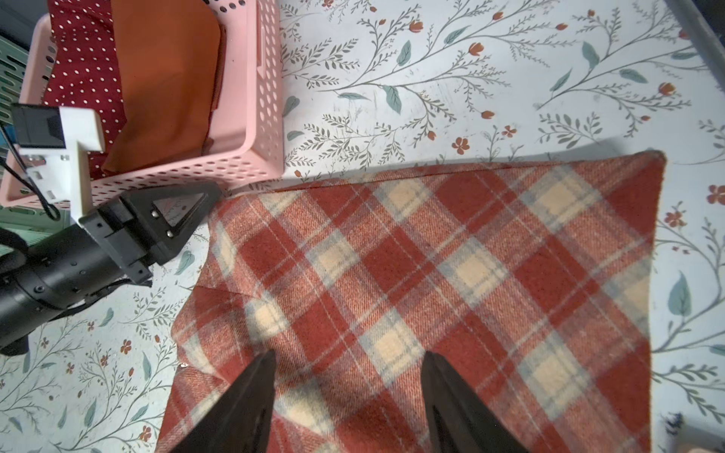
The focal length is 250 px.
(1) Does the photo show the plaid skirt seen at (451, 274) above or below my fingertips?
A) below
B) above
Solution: B) above
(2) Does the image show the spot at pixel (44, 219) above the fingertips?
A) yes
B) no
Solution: A) yes
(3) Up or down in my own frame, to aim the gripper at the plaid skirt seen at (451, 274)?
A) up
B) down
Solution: B) down
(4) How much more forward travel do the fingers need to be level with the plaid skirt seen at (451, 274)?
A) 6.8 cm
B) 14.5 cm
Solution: B) 14.5 cm
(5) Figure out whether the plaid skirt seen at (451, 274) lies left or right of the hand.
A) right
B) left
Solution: A) right
